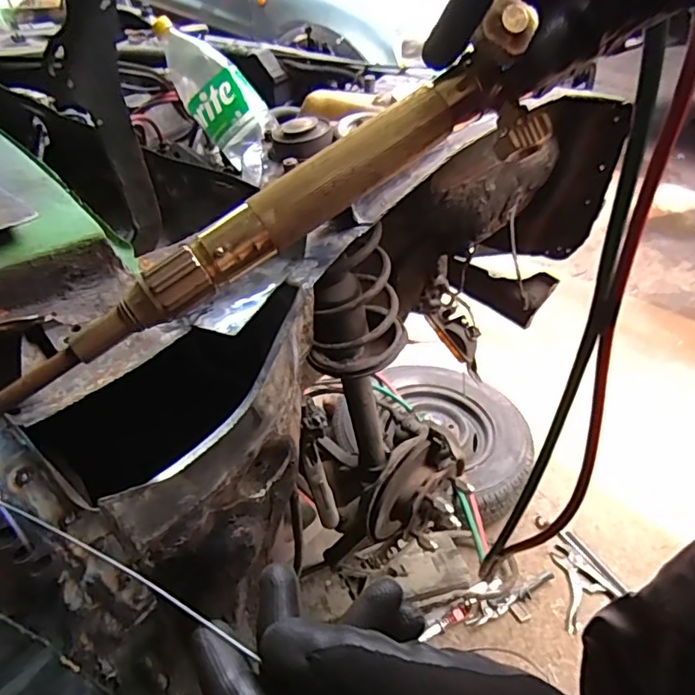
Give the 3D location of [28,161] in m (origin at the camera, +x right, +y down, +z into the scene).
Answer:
(-0.225, -0.131, 0.390)

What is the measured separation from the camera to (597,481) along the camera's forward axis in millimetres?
1549

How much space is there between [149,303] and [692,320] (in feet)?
8.572

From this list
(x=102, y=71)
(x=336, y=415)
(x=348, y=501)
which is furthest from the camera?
(x=336, y=415)

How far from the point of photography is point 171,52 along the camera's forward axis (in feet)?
2.935

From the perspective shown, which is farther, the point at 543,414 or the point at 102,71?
the point at 543,414

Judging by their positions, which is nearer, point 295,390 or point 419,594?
point 295,390

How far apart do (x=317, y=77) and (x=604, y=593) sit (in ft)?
4.328

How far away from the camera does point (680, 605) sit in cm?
57.7

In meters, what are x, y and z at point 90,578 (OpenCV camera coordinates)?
(-0.168, 0.151, 0.355)

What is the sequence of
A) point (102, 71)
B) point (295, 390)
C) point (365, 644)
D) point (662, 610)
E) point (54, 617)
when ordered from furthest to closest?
1. point (662, 610)
2. point (295, 390)
3. point (54, 617)
4. point (102, 71)
5. point (365, 644)

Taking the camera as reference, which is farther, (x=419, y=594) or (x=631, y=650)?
(x=419, y=594)

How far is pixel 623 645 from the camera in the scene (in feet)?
2.180

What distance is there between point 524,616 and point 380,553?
1.207 feet

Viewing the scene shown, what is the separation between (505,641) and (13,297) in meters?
1.258

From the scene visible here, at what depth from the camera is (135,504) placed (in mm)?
365

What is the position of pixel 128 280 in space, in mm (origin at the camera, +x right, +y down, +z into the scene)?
(-136, -41, 344)

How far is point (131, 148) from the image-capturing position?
34.6cm

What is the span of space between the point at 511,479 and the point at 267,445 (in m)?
1.057

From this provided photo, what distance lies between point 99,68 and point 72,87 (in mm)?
18

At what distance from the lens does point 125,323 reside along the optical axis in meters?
0.241

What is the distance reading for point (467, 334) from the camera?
1.260 meters

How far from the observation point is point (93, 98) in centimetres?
31.1
